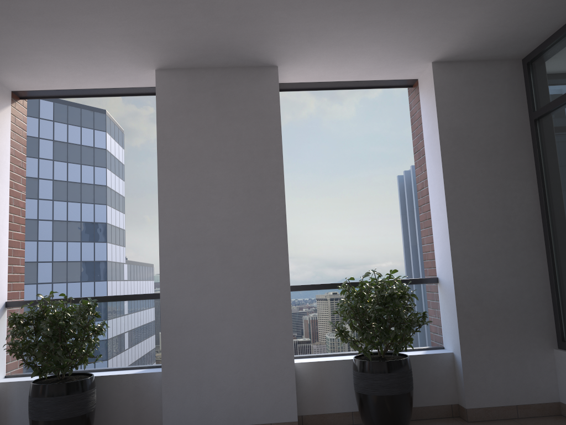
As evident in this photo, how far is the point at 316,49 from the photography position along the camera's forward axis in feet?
12.4

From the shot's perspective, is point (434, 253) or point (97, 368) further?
point (434, 253)

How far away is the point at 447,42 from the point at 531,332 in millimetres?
2360

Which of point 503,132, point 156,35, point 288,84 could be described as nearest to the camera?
point 156,35

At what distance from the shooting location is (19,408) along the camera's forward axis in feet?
12.2

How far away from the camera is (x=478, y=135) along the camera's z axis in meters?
4.07

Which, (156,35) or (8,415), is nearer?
(156,35)

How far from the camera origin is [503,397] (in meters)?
3.79

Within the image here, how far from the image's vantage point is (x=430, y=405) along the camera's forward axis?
3.90m

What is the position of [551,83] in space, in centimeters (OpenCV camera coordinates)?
(210, -100, 383)

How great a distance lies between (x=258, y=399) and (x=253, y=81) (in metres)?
2.50

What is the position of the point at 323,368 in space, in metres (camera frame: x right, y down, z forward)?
(0.32, 1.23, 3.89)

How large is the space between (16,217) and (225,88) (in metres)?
2.13

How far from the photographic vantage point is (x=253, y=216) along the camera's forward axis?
3.87m

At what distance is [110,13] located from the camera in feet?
10.3

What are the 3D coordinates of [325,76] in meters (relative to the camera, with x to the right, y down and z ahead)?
(0.38, -1.19, 4.31)

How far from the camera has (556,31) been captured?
12.1ft

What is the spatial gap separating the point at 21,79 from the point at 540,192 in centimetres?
435

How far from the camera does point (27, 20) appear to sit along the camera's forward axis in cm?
316

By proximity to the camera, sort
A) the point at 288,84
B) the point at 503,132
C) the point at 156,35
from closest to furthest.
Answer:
the point at 156,35 < the point at 503,132 < the point at 288,84

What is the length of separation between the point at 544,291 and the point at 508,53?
196 centimetres

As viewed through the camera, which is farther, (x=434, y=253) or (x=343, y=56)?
(x=434, y=253)

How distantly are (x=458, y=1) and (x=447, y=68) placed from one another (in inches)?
37.7
